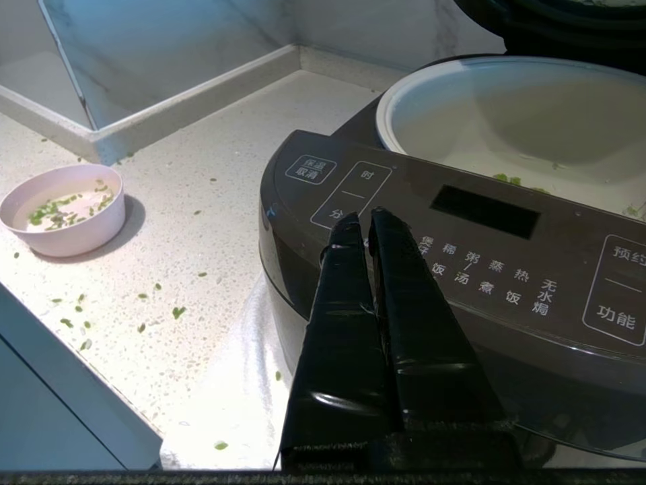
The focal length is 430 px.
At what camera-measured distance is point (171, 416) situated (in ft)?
0.983

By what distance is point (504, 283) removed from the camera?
14.6 centimetres

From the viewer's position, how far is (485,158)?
0.379 metres

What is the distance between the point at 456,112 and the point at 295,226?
0.777 feet

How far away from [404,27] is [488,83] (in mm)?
406

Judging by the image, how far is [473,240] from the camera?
163mm

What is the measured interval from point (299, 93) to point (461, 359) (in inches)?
23.67

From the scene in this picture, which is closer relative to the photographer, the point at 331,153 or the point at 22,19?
the point at 331,153

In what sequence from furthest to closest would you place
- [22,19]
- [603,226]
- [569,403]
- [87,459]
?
[87,459] > [22,19] > [603,226] > [569,403]

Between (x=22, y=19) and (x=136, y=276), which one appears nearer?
(x=136, y=276)

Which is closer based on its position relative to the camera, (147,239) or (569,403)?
(569,403)

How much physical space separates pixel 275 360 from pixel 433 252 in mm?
196

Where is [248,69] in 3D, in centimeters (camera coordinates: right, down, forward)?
(-11.3, -26.4, 66.3)

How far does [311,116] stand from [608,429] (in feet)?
1.682

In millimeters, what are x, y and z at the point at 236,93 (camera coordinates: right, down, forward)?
(-125, -216, 632)

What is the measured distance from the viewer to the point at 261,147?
53.2 cm

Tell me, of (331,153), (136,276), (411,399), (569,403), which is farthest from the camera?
(136,276)

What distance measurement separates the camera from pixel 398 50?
70.7cm

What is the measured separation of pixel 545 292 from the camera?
14.2cm

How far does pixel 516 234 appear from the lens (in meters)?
0.163

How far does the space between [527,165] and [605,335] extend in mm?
281

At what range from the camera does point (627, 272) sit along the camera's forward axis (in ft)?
0.478

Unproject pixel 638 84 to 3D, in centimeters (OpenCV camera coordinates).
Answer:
(24.6, -12.3, 32.5)
